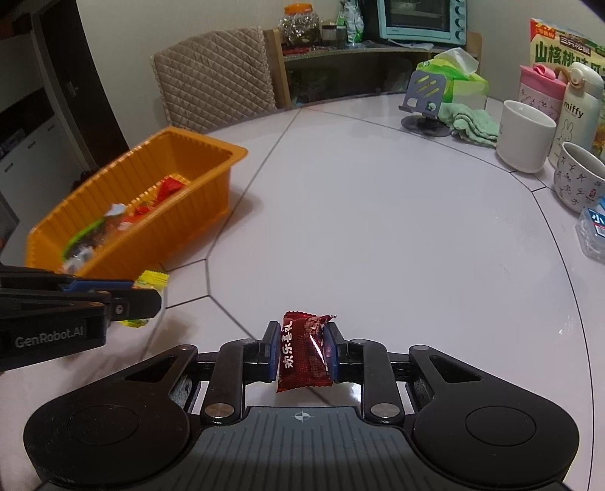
estimated depth of point x=402, y=264 ... 9 inches
point x=232, y=24 z-depth ... 34 inches
point x=210, y=75 range from camera ... 33 inches
depth at point x=233, y=209 ... 12 inches
closer to camera (point x=363, y=186 vs point x=478, y=328) ... point x=478, y=328
depth to point x=281, y=125 ... 18 inches
estimated 3D distance, point x=402, y=264 to point x=233, y=209 ... 8 inches
3D distance between point x=281, y=125 and point x=478, y=328 ... 17 inches
